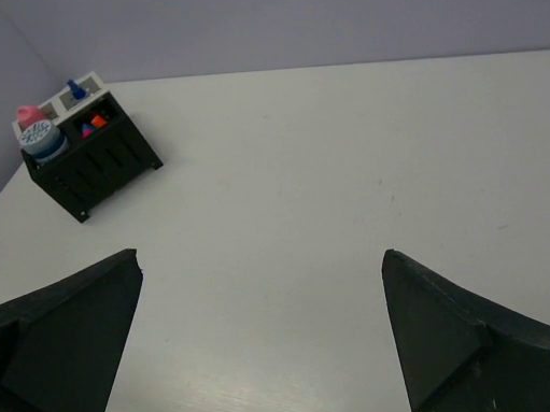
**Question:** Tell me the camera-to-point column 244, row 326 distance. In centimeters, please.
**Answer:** ~56.6 cm

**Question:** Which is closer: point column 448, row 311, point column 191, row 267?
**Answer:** Point column 448, row 311

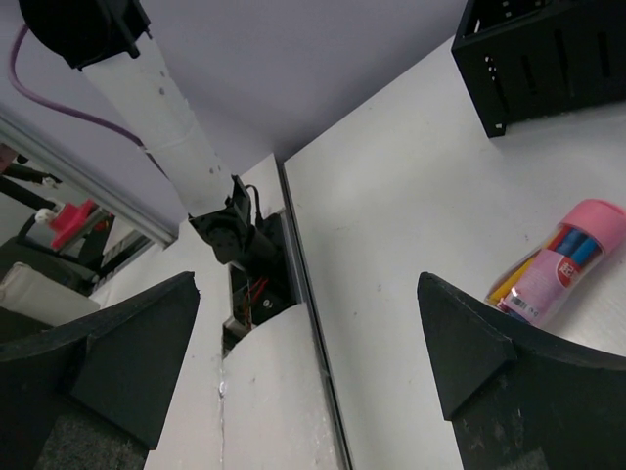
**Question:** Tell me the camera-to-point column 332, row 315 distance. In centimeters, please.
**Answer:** ~45.5 cm

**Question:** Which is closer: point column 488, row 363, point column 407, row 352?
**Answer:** Point column 488, row 363

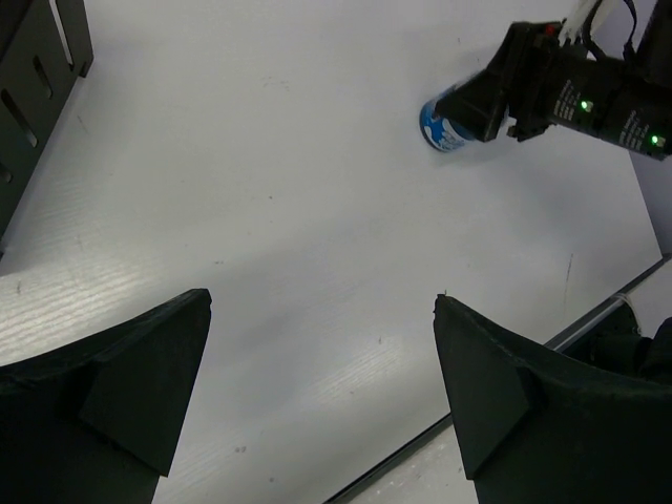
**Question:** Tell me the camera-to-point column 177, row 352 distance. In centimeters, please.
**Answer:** ~12.2 cm

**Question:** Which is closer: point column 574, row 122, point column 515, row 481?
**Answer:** Point column 515, row 481

